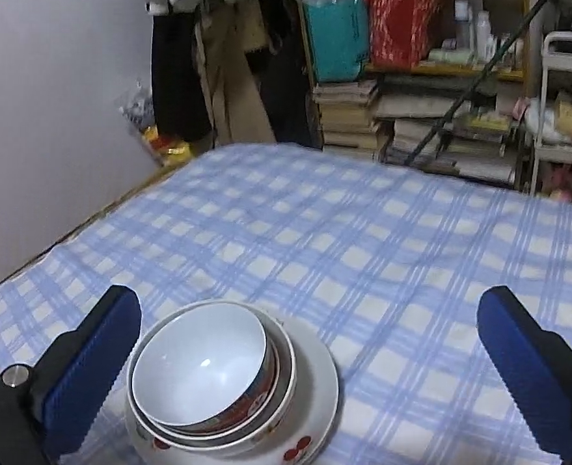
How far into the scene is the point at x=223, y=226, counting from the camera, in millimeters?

Around 549 mm.

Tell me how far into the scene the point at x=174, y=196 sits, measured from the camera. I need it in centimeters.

Estimated at 65 cm.

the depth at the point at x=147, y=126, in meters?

Its depth is about 1.28 m.

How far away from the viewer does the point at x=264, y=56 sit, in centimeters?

Its depth is about 125 cm.

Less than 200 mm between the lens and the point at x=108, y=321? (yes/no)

yes

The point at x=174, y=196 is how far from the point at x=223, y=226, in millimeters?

approx 152 mm

